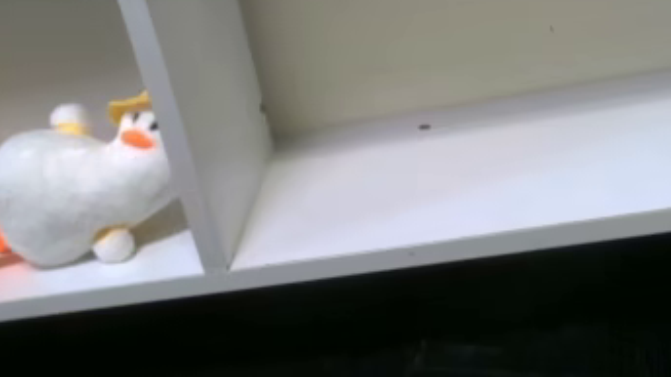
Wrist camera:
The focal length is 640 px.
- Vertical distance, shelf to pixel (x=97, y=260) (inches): 0
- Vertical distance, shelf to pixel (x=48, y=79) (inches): 3
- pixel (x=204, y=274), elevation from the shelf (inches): 0
